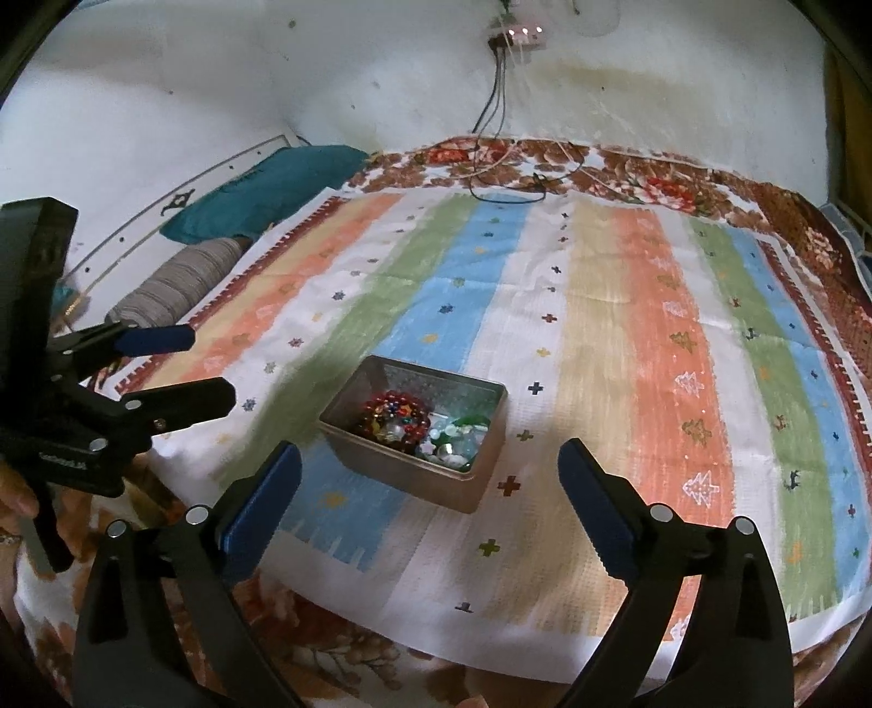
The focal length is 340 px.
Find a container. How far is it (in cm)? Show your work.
Location: (455, 394)
Endpoints: (391, 486), (433, 368)
Span in pixels = √((433 - 391)² + (486 - 368)²) = 125 px
Actual span ≈ 11.1 cm
Distance from the camera = focal length · actual span / span in pixels = 340 · 11.1 / 125 = 30.2 cm
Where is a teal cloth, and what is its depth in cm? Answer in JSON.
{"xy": [265, 195], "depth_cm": 79.1}
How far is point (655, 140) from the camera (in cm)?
69.1
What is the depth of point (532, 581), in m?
0.198
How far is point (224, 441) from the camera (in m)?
0.337
